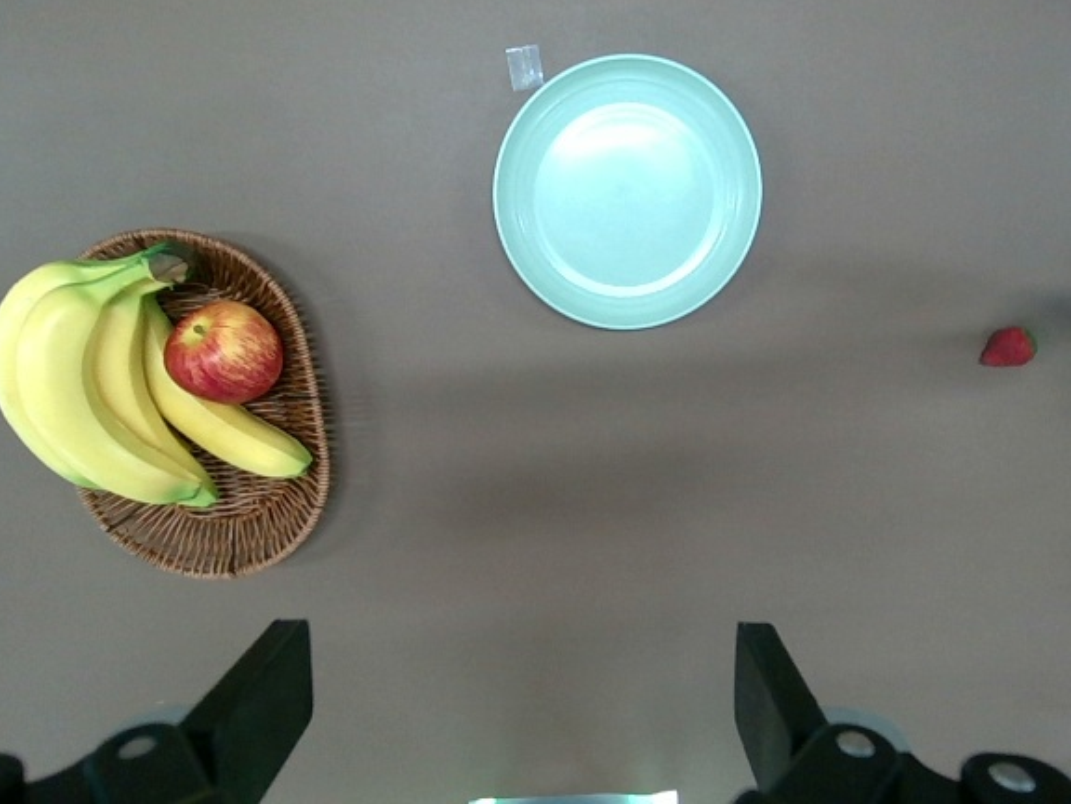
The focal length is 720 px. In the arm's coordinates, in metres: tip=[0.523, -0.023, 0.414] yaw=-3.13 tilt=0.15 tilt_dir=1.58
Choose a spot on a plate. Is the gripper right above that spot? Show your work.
Plate: at (629, 175)
Going straight down, the gripper lands at: (557, 319)
Gap right in the picture ≈ 0.057 m
Gap up in the picture ≈ 0.108 m
Picture right, in the arm's axes = (cos(yaw), sin(yaw)) = (cos(-3.13), sin(-3.13)) = (-1.000, -0.012)
Picture up, in the arm's axes = (-sin(yaw), cos(yaw)) = (0.012, -1.000)
Move = gap right · picture right + gap up · picture up = 0.057 · (-1.000, -0.012) + 0.108 · (0.012, -1.000) = (-0.056, -0.109) m
Target = tip + move = (0.523, -0.023) + (-0.056, -0.109) = (0.467, -0.132) m
Length of the move = √((-0.056)² + (-0.109)²) = 0.123 m
Lined up (within 0.02 m)? 0.123 ≥ 0.02, so no
